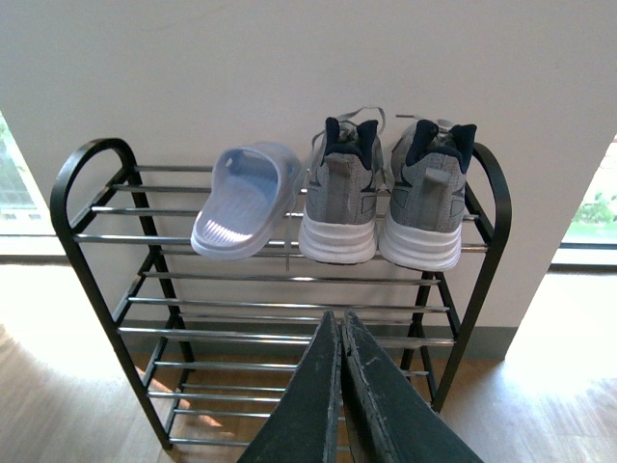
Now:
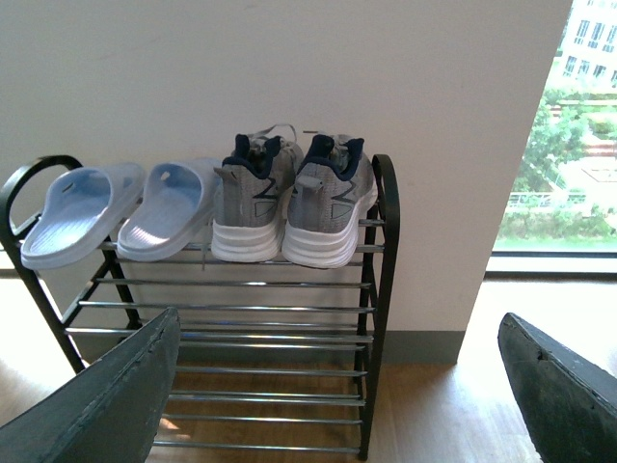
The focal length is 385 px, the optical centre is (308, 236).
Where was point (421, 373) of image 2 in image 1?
[467, 369]
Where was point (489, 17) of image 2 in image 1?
out of view
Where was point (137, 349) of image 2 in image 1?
on the gripper
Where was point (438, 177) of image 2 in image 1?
hidden
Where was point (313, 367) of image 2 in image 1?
hidden
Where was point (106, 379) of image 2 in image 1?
on the gripper
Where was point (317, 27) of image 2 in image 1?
out of view
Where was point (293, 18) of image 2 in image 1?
out of view
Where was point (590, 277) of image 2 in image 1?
out of view
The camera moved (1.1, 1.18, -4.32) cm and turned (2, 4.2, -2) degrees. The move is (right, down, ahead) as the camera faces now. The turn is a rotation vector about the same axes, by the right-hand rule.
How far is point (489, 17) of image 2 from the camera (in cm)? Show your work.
Match in image 1: out of view, so can't triangulate
Depth by eye ~ 47.2 cm
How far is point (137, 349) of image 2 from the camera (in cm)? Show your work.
Match in image 1: it moves with the camera, so can't triangulate
Depth by eye ~ 8.0 cm
